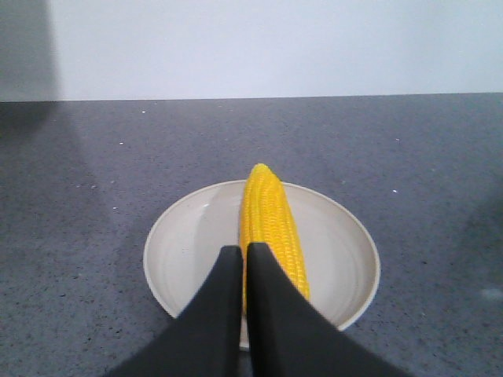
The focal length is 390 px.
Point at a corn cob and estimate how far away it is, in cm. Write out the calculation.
Pixel: (268, 223)
Endpoints: (240, 242), (295, 228)
Apparent size = √((295 - 240)² + (242 - 228)²) = 57 px
Real size ≈ 5.0 cm
Depth = focal length × real size / apparent size = 390 × 5.0 / 57 = 34.2 cm
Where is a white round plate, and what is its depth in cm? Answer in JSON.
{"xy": [185, 239], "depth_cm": 35.6}
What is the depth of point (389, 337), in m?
0.281
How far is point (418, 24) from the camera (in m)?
0.634
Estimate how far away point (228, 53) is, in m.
0.635
